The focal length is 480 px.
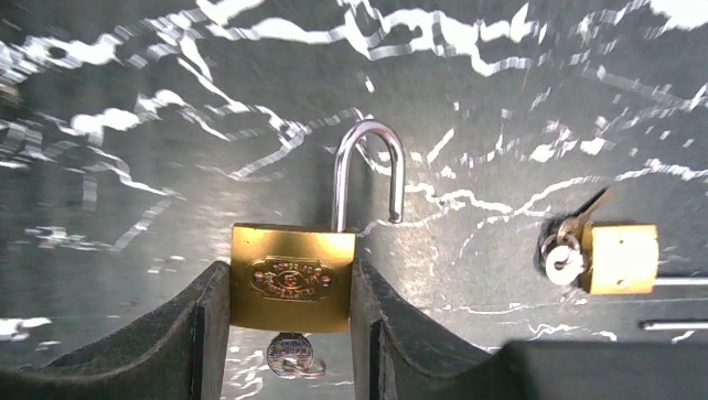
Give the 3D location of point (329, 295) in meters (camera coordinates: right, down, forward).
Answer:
(-0.008, 0.029, 0.142)

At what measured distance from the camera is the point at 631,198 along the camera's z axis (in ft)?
0.721

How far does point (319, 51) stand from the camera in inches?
8.52

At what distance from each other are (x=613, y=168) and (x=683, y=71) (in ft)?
0.164

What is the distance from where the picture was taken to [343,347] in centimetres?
22.1

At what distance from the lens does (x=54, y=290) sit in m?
0.218

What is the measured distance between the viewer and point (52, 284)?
0.717 feet

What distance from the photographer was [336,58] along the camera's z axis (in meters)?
0.217

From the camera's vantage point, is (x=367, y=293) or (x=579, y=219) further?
(x=579, y=219)

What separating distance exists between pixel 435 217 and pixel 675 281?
0.107 meters

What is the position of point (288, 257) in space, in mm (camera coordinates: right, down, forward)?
(-19, 17, 139)

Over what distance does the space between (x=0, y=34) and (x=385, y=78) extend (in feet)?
0.600

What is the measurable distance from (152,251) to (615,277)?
20.6cm

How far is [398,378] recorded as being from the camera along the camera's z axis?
0.062m

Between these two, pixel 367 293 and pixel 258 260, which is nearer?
pixel 367 293

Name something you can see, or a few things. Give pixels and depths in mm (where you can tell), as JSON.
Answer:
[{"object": "brass padlock", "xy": [292, 277], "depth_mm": 140}, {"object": "steel shackle", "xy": [342, 177]}, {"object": "key", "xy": [291, 354], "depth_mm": 149}]

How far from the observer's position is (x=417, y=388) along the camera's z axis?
0.046m

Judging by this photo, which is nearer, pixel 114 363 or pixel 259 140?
pixel 114 363
